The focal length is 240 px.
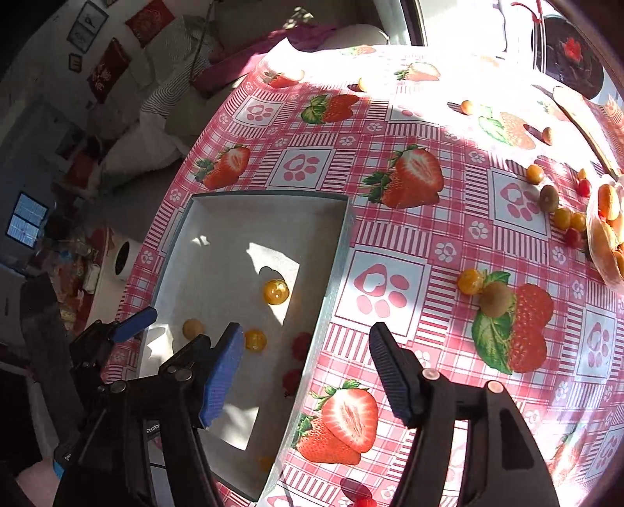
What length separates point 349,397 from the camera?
0.573 ft

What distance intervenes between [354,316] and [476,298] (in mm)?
106

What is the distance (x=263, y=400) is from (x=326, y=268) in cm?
13.6

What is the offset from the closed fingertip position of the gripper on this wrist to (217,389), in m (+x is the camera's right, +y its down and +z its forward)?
(-0.033, 0.008, -0.055)

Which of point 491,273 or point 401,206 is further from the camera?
point 401,206

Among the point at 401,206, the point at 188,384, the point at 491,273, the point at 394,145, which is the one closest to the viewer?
the point at 188,384

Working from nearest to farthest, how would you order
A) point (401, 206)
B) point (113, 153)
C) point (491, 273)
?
point (491, 273)
point (401, 206)
point (113, 153)

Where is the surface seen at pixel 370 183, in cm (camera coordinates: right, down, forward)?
(6.7, -8.6, 23.2)

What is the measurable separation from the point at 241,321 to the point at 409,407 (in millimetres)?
195

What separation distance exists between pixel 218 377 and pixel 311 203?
0.180m

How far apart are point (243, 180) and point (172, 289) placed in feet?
0.570

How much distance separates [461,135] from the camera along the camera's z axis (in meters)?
0.207

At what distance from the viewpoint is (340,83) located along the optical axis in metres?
0.315

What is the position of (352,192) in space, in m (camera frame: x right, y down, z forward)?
(0.048, -0.076, 0.236)

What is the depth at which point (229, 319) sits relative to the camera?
236 millimetres

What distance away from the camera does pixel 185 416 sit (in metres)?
0.054

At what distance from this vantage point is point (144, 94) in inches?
51.45

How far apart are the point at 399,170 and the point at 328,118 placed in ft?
0.467

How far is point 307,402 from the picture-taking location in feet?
0.607

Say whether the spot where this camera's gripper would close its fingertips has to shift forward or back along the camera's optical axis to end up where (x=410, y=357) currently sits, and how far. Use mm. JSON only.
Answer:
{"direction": "back", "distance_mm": 44}

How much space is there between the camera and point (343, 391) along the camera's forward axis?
178 mm

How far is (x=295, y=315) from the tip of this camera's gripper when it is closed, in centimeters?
8.3

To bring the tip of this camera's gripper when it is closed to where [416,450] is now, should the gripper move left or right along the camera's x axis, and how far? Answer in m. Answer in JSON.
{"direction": "right", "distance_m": 0.028}

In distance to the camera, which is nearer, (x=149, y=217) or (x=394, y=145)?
(x=394, y=145)

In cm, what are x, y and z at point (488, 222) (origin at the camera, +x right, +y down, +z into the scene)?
(16.8, -4.1, 17.1)

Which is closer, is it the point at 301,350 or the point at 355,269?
the point at 301,350

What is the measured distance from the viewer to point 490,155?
18.6 cm
